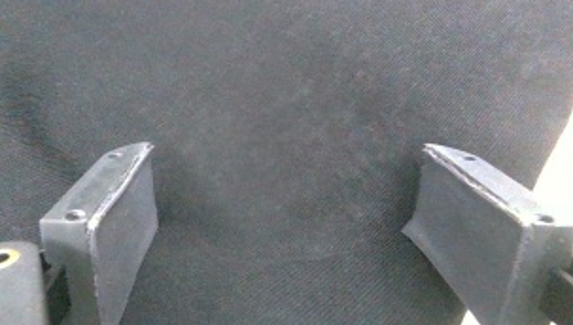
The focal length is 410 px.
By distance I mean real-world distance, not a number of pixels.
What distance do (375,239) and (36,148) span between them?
11.0cm

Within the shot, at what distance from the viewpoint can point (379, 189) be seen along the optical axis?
0.13 m

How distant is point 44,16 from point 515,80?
18.2 centimetres

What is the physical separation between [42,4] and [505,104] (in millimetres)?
182

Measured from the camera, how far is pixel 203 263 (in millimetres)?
115

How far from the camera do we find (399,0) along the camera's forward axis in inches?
6.52

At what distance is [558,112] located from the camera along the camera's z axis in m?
0.14

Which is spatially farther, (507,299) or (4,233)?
(4,233)

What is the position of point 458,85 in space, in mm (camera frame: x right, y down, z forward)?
(58, -26, 144)

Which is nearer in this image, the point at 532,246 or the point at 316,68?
the point at 532,246

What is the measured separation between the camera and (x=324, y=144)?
0.443 feet

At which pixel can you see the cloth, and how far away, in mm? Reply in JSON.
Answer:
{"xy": [254, 59], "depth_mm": 154}

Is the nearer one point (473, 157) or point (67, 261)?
point (67, 261)

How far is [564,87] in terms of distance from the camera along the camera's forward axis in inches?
5.80

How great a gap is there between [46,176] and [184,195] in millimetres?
45

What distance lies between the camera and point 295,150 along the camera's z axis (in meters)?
0.13

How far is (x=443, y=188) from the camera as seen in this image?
0.09 m

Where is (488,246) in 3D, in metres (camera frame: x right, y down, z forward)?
(0.036, 0.015, 0.079)
